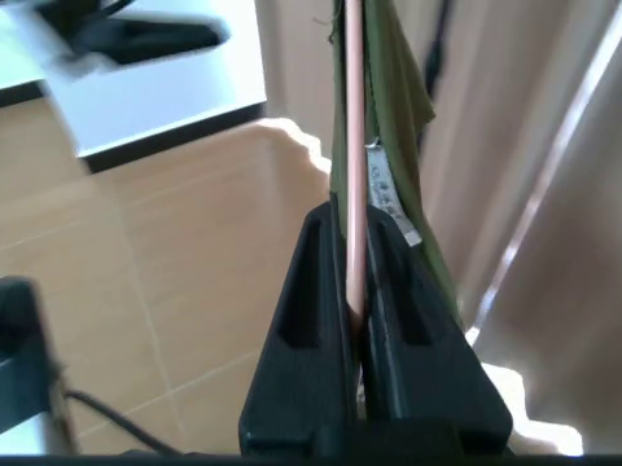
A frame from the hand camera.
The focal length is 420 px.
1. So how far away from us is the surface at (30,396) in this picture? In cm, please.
45.0
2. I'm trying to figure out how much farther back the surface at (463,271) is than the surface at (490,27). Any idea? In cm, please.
43.2
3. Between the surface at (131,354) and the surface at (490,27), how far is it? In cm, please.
119.4
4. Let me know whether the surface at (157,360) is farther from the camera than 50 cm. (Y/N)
Y
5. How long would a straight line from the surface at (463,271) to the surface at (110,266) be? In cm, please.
114.4
